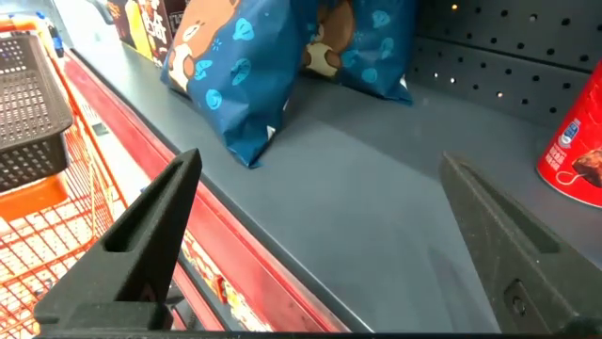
Operator: Find the distance between the red can at (578, 141) and the camera. Answer in mm.
Robot: 223mm
Operator: Checking: how far is the spot at pixel (163, 251) from my camera right now in mm?
Robot: 87mm
Operator: Distance from the red can at (578, 141) to the grey shelf board at (377, 217) in mm?
Robot: 161mm
Operator: How far does the grey shelf board at (377, 217) lie from the point of view of this shot in mm?
Robot: 209mm
Operator: Which is nearest the camera out of the spot at pixel (21, 167) and the spot at pixel (531, 271)?
Robot: The spot at pixel (531, 271)
Operator: Work out whether the spot at pixel (53, 318) or the spot at pixel (571, 128) is the more distant one.
Robot: The spot at pixel (571, 128)
Operator: Depth of the spot at pixel (239, 208) from the viewer in mm?
Robot: 223mm
